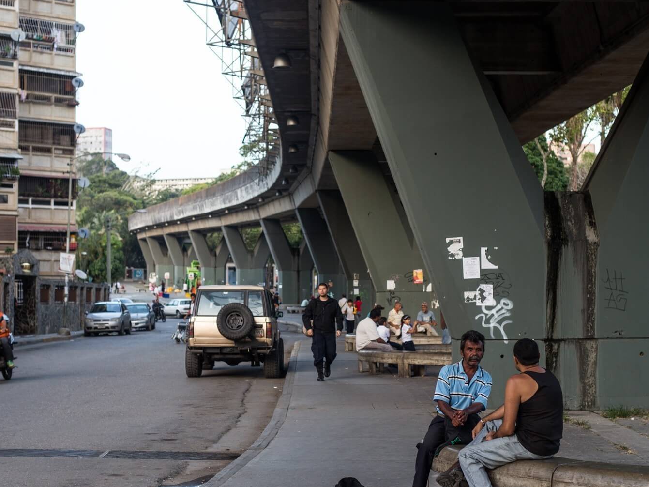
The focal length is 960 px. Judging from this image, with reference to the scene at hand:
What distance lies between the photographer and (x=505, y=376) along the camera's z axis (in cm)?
1272

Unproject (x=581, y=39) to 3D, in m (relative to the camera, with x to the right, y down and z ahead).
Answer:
(4.44, -3.52, 16.67)

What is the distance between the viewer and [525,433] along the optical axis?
6754 millimetres

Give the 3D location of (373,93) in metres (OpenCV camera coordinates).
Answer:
(0.67, -2.07, 13.25)

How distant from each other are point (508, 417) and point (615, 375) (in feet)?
22.1

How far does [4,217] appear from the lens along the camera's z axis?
2054 inches

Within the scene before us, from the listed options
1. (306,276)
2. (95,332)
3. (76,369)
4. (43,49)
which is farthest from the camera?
(306,276)

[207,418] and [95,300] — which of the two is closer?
[207,418]

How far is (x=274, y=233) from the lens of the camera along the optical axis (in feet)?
229

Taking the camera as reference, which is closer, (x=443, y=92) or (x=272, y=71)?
(x=443, y=92)

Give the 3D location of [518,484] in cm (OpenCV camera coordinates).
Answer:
(136, 169, 670)

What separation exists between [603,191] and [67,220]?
147 ft

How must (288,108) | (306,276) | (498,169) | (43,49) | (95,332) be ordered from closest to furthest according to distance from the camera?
(498,169)
(288,108)
(95,332)
(43,49)
(306,276)

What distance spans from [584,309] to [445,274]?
194cm

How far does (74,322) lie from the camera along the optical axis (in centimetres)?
4835

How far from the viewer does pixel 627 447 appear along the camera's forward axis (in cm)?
982

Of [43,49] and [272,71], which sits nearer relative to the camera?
[272,71]

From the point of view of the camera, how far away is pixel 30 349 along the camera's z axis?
33041 mm

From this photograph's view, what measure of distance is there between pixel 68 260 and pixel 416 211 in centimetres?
3338

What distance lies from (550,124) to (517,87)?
11.3ft

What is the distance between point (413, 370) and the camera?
66.1 feet

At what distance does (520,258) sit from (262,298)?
9008 mm

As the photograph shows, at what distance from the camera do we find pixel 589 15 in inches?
634
